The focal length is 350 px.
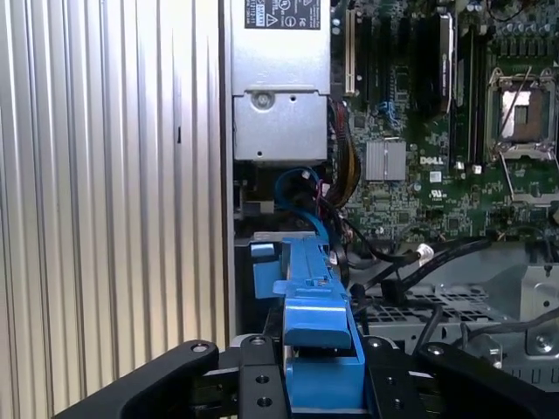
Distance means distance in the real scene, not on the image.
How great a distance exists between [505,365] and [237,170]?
30.3cm

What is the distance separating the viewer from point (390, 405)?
0.083 metres

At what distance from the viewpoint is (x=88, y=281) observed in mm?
400

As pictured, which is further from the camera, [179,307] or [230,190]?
[179,307]

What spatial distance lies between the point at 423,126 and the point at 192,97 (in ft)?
0.848

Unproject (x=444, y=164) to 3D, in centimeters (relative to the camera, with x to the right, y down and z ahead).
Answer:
(18.2, -5.4, 38.1)

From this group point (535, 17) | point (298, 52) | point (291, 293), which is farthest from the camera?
point (535, 17)

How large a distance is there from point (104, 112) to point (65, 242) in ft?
0.512

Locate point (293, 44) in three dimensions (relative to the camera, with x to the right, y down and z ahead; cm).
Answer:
(0.9, -11.1, 22.6)

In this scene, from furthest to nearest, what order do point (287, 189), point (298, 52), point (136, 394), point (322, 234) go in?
point (287, 189) > point (322, 234) > point (298, 52) > point (136, 394)

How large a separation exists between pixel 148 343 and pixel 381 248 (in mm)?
294

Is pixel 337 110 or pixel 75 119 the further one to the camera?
pixel 75 119

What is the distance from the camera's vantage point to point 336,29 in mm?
357

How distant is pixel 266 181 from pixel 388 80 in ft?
0.584

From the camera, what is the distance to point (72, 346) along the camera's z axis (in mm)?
404

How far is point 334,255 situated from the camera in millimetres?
290

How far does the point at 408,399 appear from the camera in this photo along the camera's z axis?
85 mm

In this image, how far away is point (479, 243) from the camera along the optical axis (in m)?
0.250

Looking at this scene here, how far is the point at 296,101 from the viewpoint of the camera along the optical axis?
0.231m

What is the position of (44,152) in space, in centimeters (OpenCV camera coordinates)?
(-26.8, -6.9, 38.7)

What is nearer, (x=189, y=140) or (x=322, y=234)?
(x=322, y=234)

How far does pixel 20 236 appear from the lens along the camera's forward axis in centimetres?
39.5

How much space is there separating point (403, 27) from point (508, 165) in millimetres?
192
